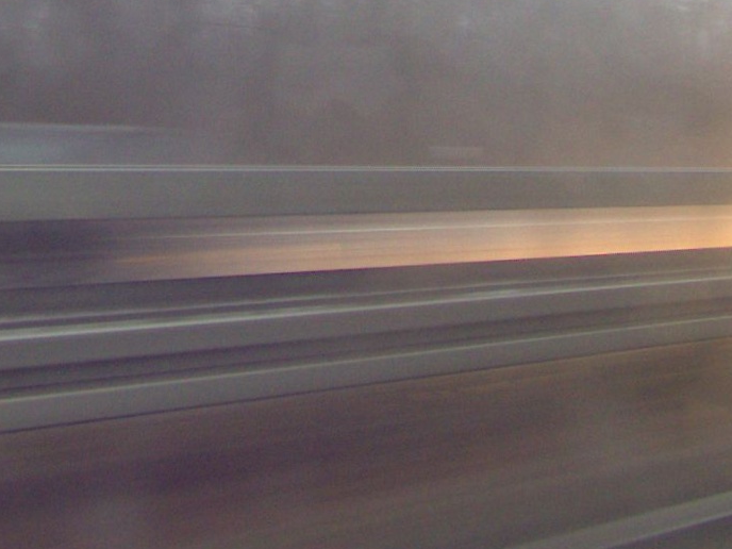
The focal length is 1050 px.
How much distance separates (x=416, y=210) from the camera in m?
4.78

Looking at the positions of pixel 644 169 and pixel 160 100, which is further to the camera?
pixel 160 100

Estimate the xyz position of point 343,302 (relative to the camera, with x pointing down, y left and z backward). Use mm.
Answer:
(111, 110, -4510)

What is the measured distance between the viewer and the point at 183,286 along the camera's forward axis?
4.59m

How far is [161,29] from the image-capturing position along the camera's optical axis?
46517mm

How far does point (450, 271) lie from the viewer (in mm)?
5225

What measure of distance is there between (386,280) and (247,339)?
4.91 feet

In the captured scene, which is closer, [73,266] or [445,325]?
[73,266]

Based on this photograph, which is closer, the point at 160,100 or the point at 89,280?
the point at 89,280

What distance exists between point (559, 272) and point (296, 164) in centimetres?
216

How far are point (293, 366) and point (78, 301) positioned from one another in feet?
2.98

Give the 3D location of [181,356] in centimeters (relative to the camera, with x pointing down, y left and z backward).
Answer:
(29, 67, -379)

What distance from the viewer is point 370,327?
14.4 feet

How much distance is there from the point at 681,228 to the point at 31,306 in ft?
12.2

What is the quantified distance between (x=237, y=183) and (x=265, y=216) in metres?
0.16

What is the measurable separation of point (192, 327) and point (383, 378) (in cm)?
99

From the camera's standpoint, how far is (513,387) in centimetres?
619

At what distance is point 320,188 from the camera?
4.36 metres

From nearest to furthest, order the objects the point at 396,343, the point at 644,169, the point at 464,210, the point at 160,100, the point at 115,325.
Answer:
the point at 115,325 < the point at 396,343 < the point at 464,210 < the point at 644,169 < the point at 160,100

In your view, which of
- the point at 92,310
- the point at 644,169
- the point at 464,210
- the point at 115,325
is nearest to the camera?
the point at 115,325

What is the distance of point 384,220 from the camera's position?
14.9ft

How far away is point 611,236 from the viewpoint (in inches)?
246

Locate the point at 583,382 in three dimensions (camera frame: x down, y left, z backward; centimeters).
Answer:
(55, -117, -633)
